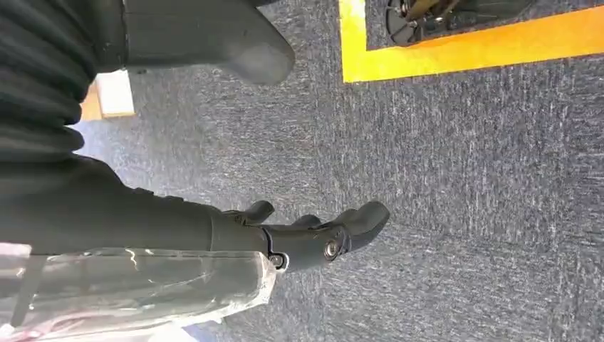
> Which would the camera see as farther away: the point at 527,236 or the point at 132,86?
The point at 132,86
> The point at 504,31 nearer to the lens than the point at 363,168? (Y/N)
Y
> How far away from the viewer does the point at 207,110 sit (centimetres)?
Roughly 101.8 centimeters
> how about the point at 518,123, is it farther than 20 centimeters from the camera
(Y/N)
Y
> Let me know the depth of the point at 535,266. Measure in centimetres.
Roughly 52.4 centimeters
